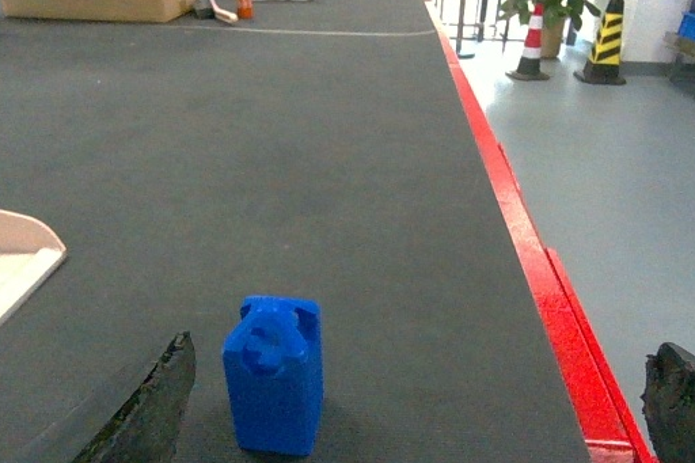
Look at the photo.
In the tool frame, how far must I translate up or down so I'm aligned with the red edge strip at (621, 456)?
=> 8.2 inches down
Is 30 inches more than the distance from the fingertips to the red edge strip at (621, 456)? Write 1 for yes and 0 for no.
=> 1
